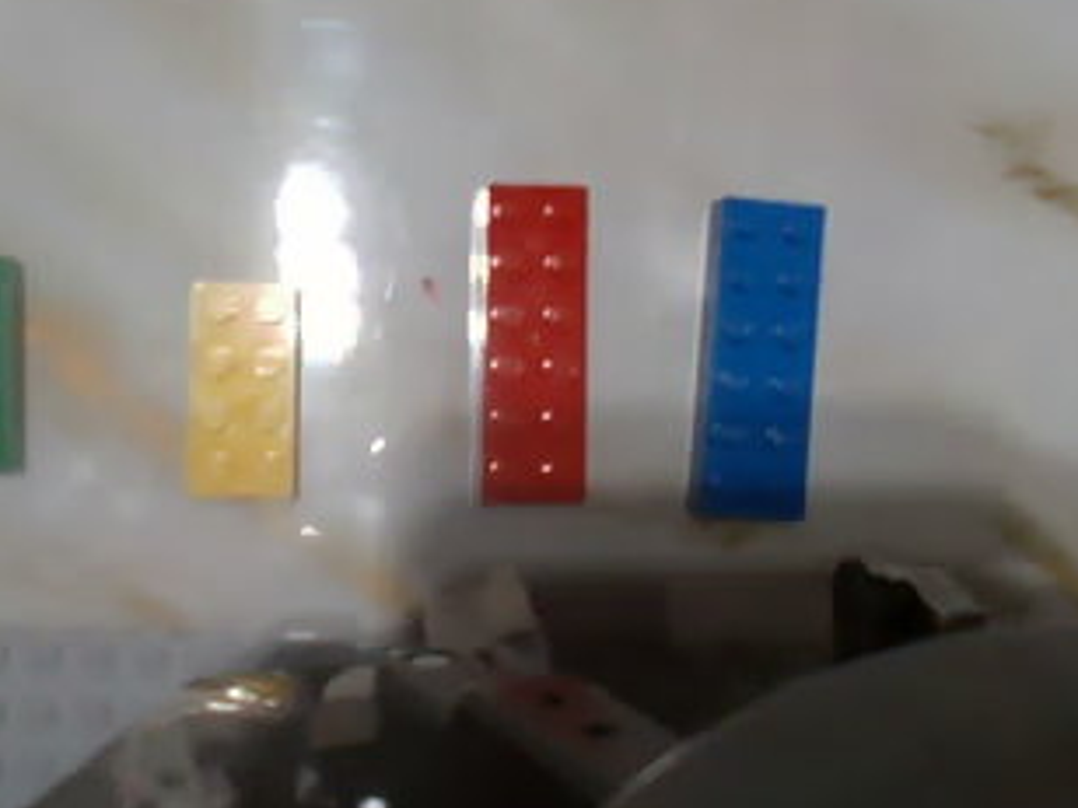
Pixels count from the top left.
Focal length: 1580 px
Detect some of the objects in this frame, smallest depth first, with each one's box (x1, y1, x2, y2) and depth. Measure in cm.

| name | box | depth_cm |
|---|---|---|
| yellow toy brick | [186, 283, 298, 500] | 24.0 |
| red toy brick | [480, 185, 588, 504] | 24.2 |
| blue toy brick | [690, 199, 826, 521] | 24.3 |

